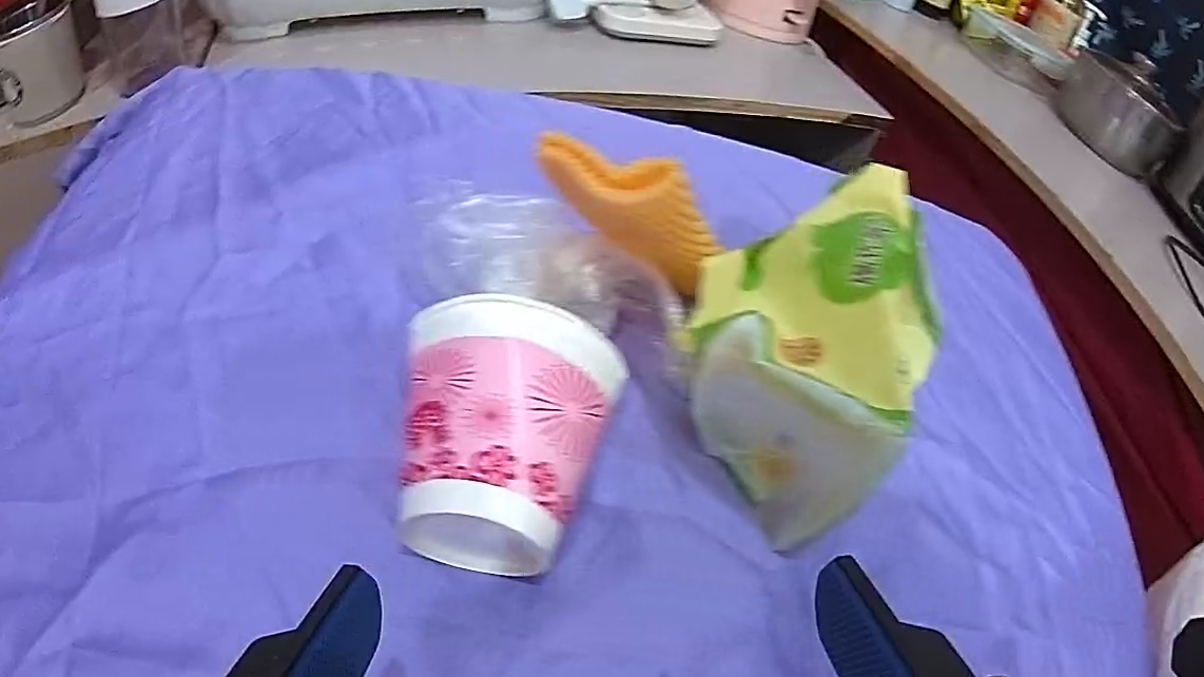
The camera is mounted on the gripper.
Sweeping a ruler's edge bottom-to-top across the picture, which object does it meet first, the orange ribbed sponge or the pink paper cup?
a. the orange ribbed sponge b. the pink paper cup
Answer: b. the pink paper cup
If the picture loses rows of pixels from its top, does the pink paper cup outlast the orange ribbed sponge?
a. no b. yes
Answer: b. yes
